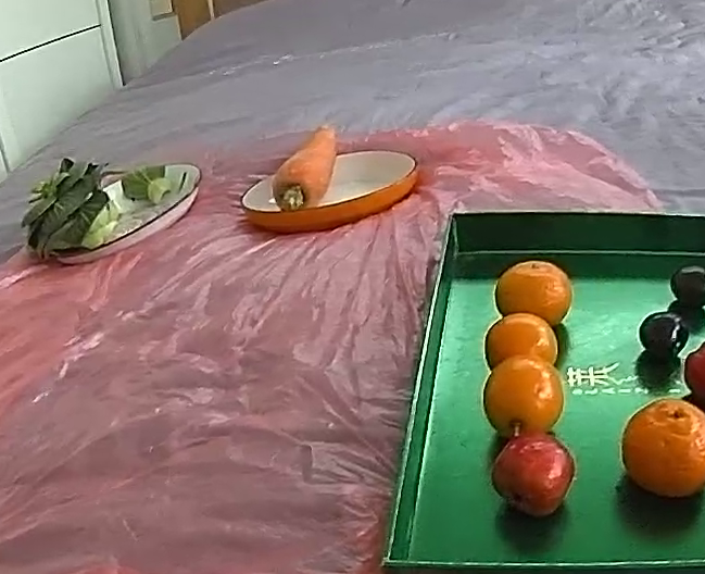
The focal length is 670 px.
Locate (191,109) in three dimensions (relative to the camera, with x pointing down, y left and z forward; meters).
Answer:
(-0.307, 0.279, 1.098)

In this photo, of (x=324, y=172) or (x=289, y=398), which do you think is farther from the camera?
(x=324, y=172)

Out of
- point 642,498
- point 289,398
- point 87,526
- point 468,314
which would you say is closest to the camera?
point 642,498

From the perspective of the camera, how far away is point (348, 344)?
40.1 centimetres

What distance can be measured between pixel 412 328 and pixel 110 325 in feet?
0.785

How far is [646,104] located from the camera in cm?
80.8

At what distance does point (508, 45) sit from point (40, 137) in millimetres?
1212

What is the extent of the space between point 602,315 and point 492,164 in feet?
0.758

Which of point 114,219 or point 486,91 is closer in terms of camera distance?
point 114,219

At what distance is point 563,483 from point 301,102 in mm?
822

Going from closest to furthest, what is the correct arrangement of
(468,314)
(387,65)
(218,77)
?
1. (468,314)
2. (387,65)
3. (218,77)

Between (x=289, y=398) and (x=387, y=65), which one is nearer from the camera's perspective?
(x=289, y=398)

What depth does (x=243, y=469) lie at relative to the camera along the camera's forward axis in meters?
0.325

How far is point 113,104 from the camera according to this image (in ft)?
4.399

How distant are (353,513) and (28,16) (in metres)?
1.766

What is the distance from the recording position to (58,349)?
1.574 ft

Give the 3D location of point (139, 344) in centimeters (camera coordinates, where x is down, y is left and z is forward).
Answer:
(3.5, 15.2, 45.8)

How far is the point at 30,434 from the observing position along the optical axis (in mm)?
393

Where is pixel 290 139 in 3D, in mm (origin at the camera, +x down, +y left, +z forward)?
(-169, 74, 755)

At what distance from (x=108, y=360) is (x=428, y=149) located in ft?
1.239

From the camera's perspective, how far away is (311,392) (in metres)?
0.366

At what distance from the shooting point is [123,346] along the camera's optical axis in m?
0.460

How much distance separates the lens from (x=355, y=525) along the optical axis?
0.281m
